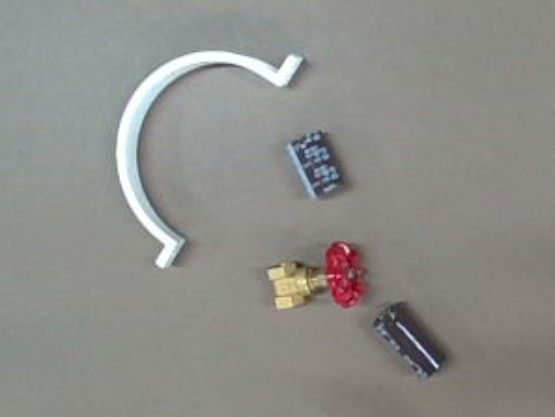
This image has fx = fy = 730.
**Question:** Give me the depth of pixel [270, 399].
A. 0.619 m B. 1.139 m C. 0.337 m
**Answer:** A

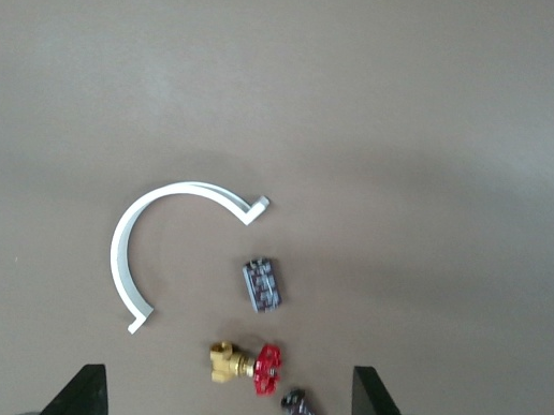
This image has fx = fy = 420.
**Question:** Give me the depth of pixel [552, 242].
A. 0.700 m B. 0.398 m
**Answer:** B

